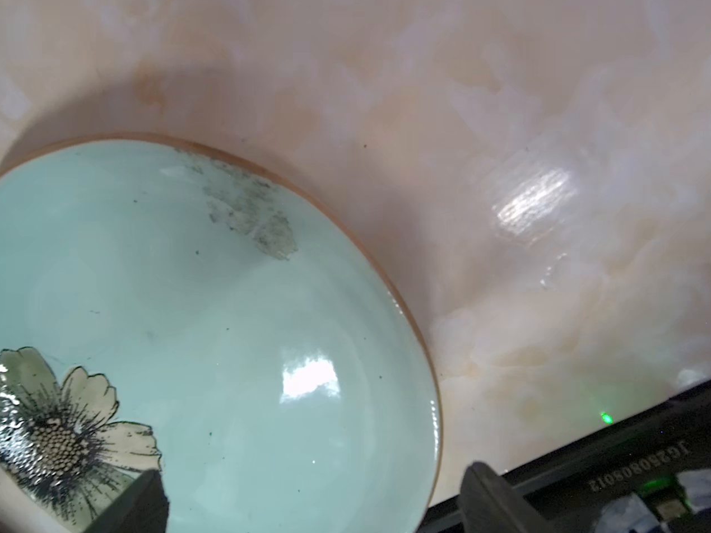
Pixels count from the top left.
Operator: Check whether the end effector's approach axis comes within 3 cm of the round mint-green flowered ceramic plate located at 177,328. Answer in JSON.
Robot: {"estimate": false}
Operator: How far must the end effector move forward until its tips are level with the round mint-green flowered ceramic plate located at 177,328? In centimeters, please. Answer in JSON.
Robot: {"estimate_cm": 6.4}
